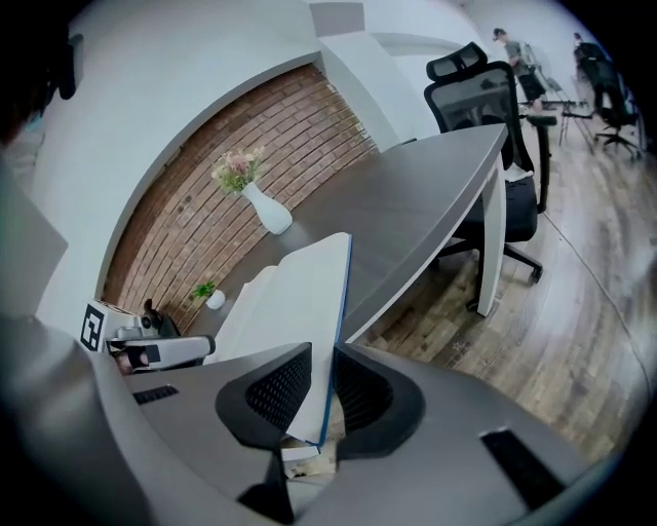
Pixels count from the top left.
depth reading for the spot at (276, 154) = 71 centimeters
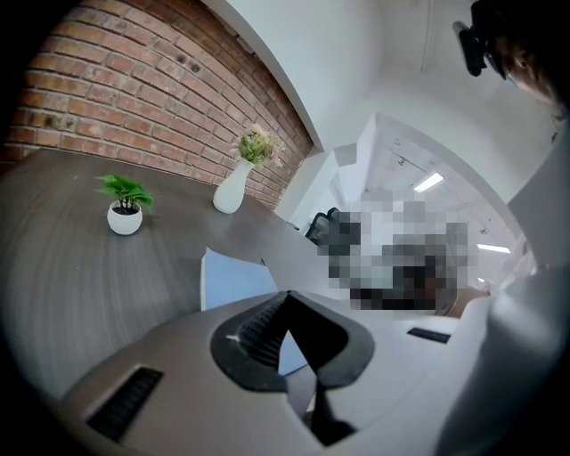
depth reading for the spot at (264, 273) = 29 centimeters
